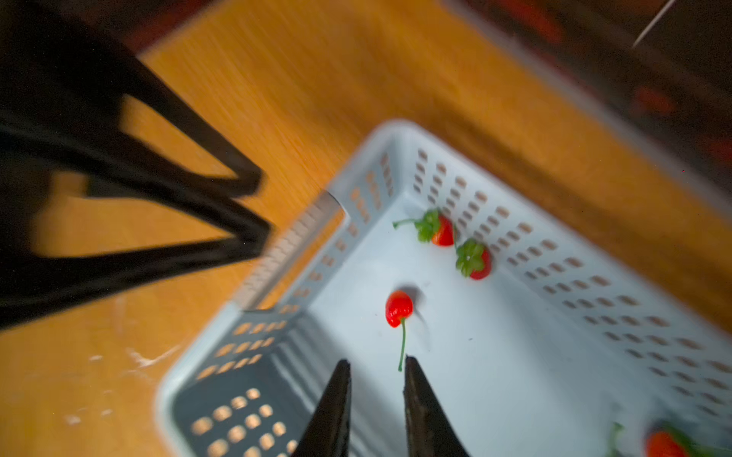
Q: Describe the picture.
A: Black gripper fingers reach over a pale plastic container with perforated sides, holding a few small red fruits with green stems or leaves, on an orange-brown surface.
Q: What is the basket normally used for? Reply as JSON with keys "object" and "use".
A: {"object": "basket", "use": "holding and carrying items"}
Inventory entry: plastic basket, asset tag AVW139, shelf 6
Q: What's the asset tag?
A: AVW139
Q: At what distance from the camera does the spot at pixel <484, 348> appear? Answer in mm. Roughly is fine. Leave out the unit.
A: 200
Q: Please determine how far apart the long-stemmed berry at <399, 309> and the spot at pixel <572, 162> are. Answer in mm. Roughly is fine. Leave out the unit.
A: 207
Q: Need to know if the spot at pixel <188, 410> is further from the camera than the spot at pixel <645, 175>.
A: no
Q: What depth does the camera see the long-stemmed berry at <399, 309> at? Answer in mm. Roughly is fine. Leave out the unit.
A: 203
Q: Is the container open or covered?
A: It is open at the top.
